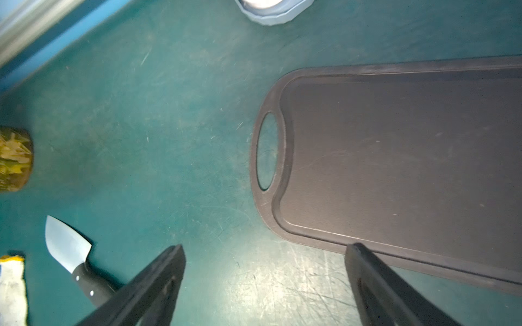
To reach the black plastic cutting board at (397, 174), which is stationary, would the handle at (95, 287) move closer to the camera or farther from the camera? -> closer
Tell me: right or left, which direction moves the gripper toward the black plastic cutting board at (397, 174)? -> right
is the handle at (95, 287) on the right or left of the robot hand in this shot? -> left
